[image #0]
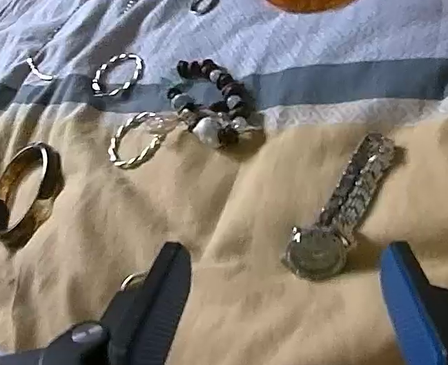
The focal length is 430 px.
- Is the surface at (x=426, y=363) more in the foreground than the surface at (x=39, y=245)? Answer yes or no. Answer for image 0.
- yes
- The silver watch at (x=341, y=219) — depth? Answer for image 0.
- 164 mm
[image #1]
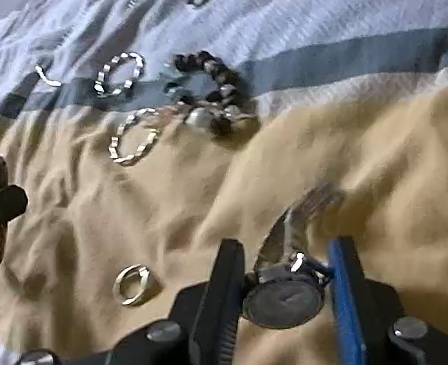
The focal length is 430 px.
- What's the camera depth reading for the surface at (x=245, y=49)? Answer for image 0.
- 250 mm
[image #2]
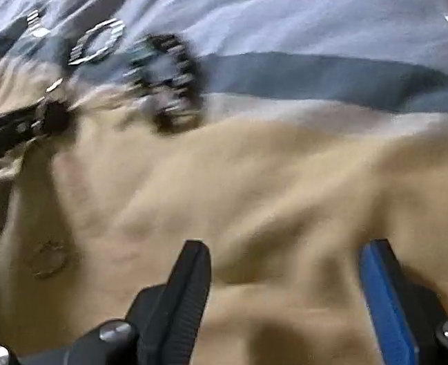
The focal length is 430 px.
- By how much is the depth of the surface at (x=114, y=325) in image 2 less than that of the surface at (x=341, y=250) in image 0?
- 76 mm
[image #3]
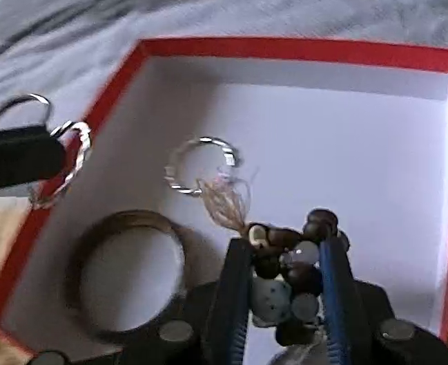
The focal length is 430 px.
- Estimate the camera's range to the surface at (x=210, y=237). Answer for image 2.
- 156 mm
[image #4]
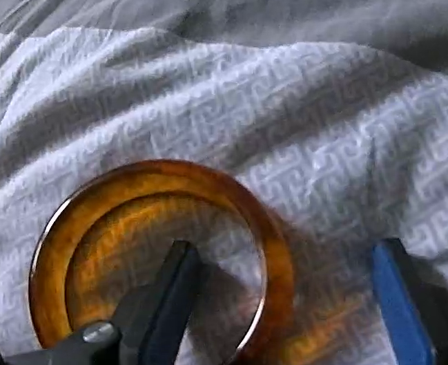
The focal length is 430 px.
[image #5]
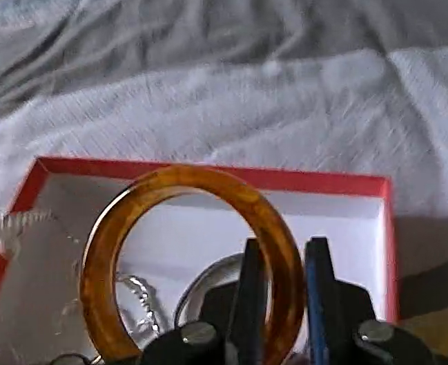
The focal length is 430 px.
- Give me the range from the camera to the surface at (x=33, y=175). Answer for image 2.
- 227 mm
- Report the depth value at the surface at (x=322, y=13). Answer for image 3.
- 297 mm
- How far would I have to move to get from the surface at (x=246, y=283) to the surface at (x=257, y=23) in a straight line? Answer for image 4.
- 99 mm
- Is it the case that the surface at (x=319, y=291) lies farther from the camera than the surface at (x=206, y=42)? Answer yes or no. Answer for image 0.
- no
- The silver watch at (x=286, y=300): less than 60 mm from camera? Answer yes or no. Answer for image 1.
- no
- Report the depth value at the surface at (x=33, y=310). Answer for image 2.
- 177 mm
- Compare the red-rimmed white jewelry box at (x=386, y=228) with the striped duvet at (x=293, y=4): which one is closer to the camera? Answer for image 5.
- the red-rimmed white jewelry box
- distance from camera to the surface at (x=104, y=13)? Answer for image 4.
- 192 mm
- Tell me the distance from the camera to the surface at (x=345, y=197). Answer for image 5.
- 209 mm
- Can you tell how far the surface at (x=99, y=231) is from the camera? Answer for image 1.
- 221 mm
